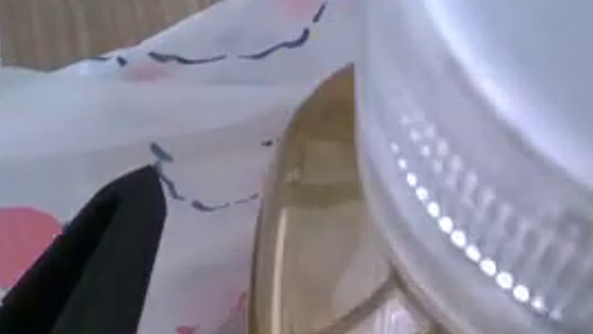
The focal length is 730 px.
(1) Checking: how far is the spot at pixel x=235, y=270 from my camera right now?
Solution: The camera is 189 millimetres from the spot at pixel x=235, y=270.
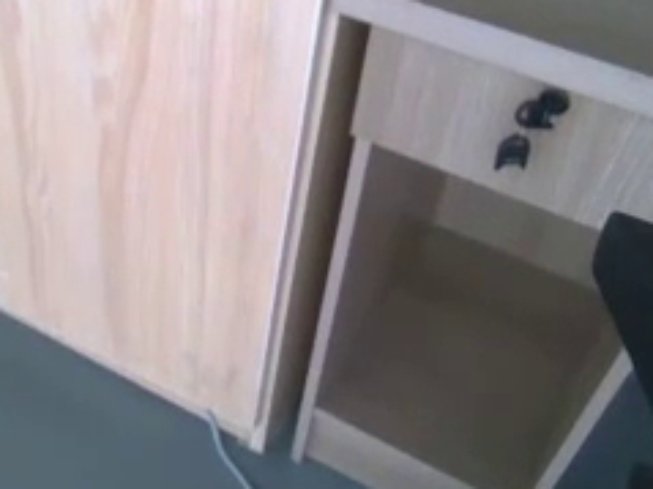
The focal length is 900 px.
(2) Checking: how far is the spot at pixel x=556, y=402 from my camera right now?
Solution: The camera is 1084 millimetres from the spot at pixel x=556, y=402.
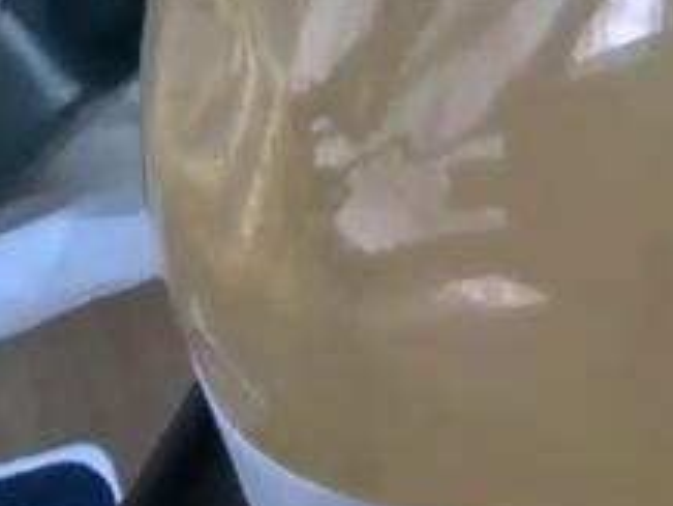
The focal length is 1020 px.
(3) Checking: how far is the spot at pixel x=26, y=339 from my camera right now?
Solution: The camera is 335 millimetres from the spot at pixel x=26, y=339.
